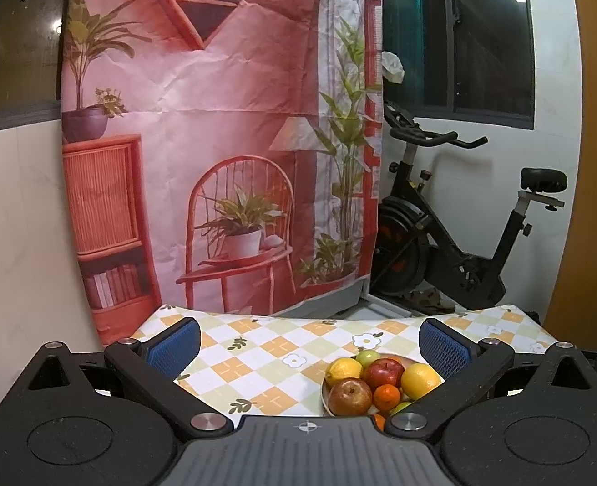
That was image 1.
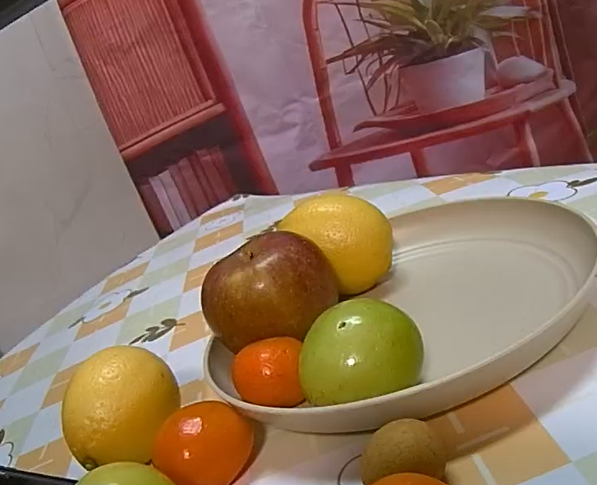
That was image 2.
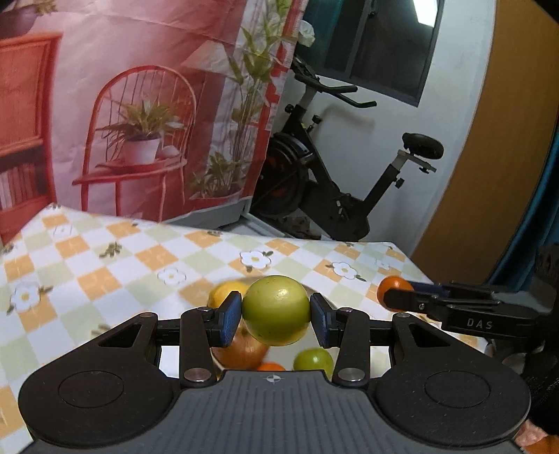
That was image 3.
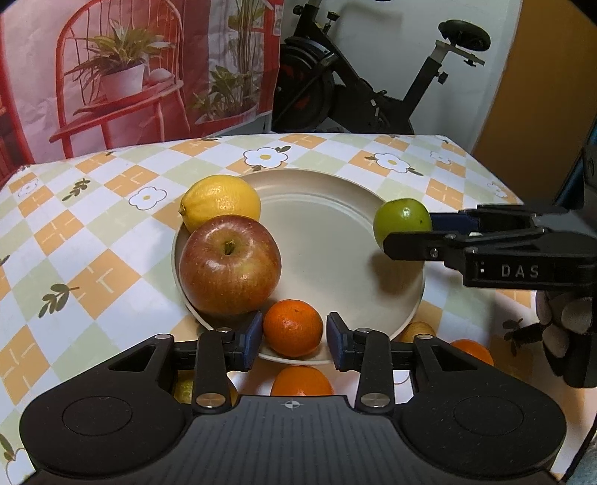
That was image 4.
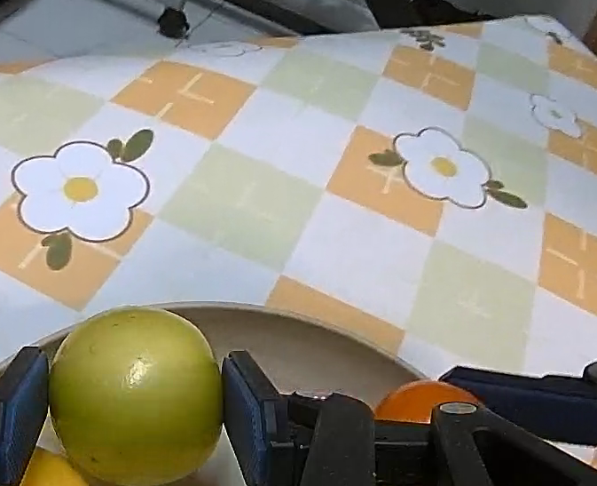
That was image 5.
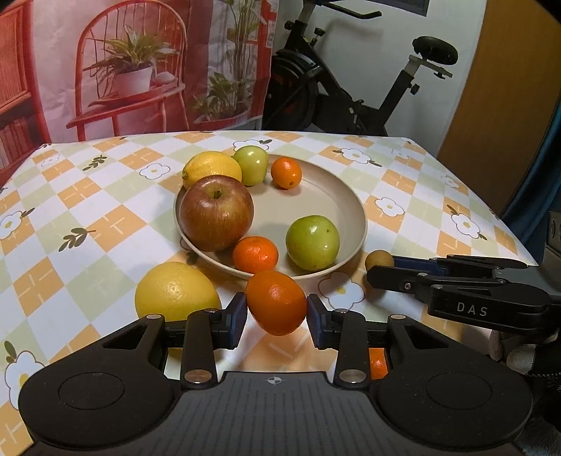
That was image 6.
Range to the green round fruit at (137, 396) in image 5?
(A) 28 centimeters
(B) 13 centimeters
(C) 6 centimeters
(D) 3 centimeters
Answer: B
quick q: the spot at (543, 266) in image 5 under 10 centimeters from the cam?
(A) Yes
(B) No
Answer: B
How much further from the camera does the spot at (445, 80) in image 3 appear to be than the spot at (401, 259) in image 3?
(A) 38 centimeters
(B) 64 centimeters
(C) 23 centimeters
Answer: A
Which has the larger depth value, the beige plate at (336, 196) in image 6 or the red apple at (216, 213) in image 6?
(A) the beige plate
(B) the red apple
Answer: A
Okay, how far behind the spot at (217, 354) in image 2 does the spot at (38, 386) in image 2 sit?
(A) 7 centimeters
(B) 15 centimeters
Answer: B
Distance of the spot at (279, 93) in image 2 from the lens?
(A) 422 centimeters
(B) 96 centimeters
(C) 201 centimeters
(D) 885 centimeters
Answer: B
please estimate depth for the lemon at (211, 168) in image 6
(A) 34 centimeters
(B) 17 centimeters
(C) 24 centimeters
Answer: C
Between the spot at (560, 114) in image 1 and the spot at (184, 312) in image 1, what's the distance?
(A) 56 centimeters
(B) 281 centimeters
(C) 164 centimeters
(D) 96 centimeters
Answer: C
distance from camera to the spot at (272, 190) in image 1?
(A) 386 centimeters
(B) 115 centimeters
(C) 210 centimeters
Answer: B
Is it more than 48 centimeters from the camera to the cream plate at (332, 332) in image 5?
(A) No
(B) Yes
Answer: A
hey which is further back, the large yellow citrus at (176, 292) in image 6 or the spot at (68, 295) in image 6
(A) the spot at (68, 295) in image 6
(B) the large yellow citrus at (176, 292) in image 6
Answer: A
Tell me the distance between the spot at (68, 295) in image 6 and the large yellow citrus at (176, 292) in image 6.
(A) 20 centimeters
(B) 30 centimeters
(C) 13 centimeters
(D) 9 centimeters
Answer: C
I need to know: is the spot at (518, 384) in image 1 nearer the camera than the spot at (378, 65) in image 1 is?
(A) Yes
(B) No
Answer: A
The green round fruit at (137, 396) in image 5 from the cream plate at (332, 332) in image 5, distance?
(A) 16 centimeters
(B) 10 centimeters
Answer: B
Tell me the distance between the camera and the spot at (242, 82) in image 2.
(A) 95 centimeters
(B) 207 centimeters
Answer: A
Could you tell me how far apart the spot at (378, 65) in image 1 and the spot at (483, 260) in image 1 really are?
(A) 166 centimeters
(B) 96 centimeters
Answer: B
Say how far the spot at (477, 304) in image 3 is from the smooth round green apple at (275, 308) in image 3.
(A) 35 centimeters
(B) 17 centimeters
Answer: B
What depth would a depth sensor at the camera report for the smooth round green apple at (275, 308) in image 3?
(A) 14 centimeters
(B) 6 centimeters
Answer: A
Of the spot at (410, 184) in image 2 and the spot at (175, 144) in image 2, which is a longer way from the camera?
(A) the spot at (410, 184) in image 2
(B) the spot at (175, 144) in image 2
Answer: B
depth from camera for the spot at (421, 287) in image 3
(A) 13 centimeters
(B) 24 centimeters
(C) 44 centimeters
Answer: B
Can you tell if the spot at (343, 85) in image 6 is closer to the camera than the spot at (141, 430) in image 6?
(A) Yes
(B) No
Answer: B
